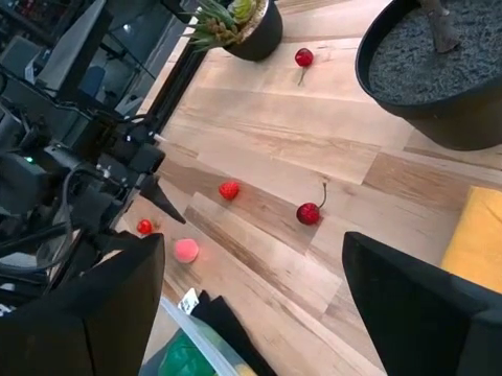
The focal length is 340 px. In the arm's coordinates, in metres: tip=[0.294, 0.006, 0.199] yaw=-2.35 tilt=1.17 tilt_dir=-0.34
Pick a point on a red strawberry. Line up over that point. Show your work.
Red strawberry: at (230, 188)
Going straight down, the gripper lands at: (461, 344)
Gap right in the image ≈ -0.190 m
Gap up in the image ≈ 0.214 m
Image right, in the arm's axes = (cos(yaw), sin(yaw)) = (cos(-2.35), sin(-2.35)) = (-0.703, -0.711)
Image up, in the arm's axes = (-sin(yaw), cos(yaw)) = (0.711, -0.703)
Move = gap right × image right + gap up × image up = -0.190 × (-0.703, -0.711) + 0.214 × (0.711, -0.703) = (0.286, -0.015) m
New position = tip + move = (0.294, 0.006) + (0.286, -0.015) = (0.580, -0.009) m
Length of the move = √(0.286² + (-0.015)²) = 0.286 m
Lined up already (within 0.02 m)? 0.286 ≥ 0.02, so no
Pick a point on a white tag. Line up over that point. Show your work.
White tag: at (188, 303)
Going straight down, the gripper lands at: (461, 344)
Gap right in the image ≈ -0.274 m
Gap up in the image ≈ 0.084 m
Image right, in the arm's axes = (cos(yaw), sin(yaw)) = (cos(-2.35), sin(-2.35)) = (-0.703, -0.711)
Image up, in the arm's axes = (-sin(yaw), cos(yaw)) = (0.711, -0.703)
Move = gap right × image right + gap up × image up = -0.274 × (-0.703, -0.711) + 0.084 × (0.711, -0.703) = (0.252, 0.136) m
New position = tip + move = (0.294, 0.006) + (0.252, 0.136) = (0.546, 0.142) m
Length of the move = √(0.252² + 0.136²) = 0.286 m
Lined up already (within 0.02 m)? 0.286 ≥ 0.02, so no
